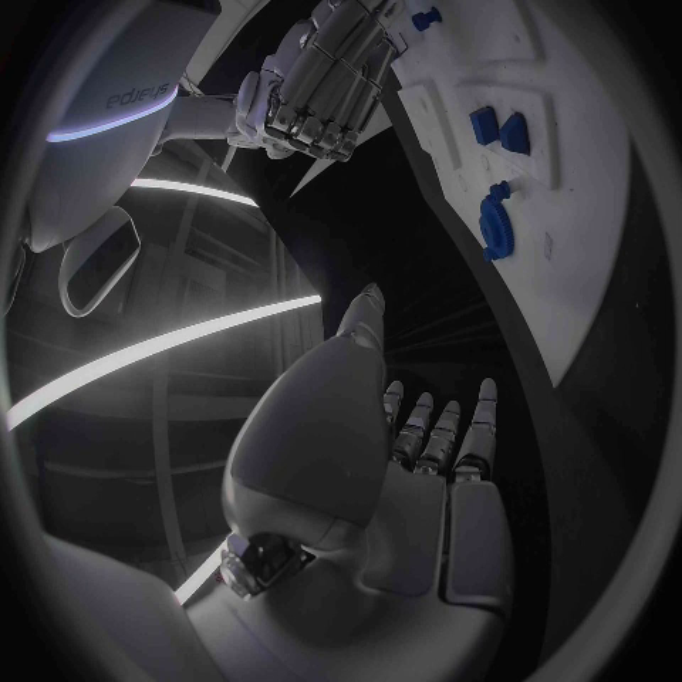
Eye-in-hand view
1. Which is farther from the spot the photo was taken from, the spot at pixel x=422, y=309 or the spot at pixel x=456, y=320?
spot at pixel x=422, y=309
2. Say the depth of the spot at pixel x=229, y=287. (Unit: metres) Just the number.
2.49
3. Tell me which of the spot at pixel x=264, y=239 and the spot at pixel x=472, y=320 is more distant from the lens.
spot at pixel x=264, y=239
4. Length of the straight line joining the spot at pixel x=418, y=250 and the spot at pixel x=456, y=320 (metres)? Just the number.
0.49
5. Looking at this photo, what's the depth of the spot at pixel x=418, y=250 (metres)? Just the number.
1.28
